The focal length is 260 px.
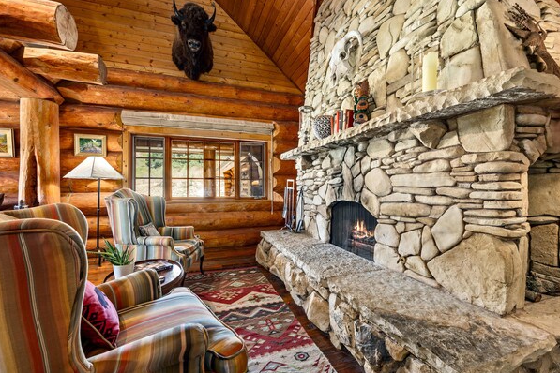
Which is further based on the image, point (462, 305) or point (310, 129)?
point (310, 129)

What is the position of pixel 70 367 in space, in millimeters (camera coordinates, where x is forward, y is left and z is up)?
(748, 613, -532)

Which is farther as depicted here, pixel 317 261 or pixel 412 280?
pixel 317 261

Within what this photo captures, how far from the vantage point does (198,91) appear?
4.19 metres

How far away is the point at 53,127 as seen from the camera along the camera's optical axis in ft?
10.8

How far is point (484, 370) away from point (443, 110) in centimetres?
130

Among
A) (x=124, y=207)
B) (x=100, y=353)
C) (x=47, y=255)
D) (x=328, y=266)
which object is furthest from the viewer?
(x=124, y=207)

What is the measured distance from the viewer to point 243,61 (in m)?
4.56

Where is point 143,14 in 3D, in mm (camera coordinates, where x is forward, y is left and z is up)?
(3982, 2108, 2664)

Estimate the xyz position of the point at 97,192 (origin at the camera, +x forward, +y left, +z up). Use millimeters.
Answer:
(3646, 2604, -88)

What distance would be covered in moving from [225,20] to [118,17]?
1.64 m

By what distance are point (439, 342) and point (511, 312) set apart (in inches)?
23.4

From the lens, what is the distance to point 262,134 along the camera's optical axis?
4.53 m

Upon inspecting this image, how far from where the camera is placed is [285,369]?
1653mm

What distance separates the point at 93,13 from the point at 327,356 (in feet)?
17.0

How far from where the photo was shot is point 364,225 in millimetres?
2606

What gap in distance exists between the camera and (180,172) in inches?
168

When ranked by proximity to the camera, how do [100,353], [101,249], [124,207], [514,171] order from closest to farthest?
[100,353], [514,171], [124,207], [101,249]

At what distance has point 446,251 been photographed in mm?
1714

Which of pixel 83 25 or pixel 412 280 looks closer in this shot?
pixel 412 280

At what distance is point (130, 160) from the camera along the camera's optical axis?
3895 millimetres

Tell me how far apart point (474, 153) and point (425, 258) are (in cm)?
78

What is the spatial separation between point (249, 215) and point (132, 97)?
2.52 metres
